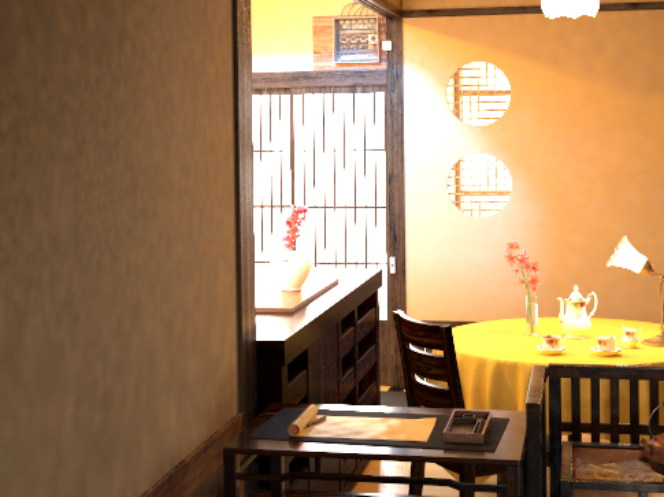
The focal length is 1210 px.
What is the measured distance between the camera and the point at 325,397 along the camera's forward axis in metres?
5.16

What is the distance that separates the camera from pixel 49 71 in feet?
8.78

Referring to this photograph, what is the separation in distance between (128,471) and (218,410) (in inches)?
31.6

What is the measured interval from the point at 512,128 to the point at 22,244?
5648mm

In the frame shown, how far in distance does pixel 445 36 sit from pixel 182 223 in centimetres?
463

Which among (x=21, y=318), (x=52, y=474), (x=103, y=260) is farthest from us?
(x=103, y=260)

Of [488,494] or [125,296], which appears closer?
[125,296]

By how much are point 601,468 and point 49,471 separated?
5.65 feet

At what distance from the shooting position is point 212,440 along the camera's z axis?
389 centimetres

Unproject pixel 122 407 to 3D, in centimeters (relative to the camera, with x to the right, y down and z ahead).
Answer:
(-54, 40, 315)

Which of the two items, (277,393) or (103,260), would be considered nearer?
(103,260)

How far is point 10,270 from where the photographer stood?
98.9 inches

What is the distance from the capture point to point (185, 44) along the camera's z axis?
360 centimetres

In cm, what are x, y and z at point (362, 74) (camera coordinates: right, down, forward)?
(20, -116, 801)

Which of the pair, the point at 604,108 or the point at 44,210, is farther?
the point at 604,108

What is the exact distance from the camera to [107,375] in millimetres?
3046

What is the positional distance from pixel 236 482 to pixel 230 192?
0.97 m

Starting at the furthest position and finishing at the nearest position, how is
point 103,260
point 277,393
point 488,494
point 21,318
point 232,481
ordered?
point 488,494 > point 277,393 > point 232,481 > point 103,260 > point 21,318

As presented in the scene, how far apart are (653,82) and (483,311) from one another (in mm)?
1829

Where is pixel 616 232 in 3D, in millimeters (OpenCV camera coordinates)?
(1818, -109, 7790)

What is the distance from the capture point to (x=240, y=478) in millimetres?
3693

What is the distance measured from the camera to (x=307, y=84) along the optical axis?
809 centimetres

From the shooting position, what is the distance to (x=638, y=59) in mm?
7650
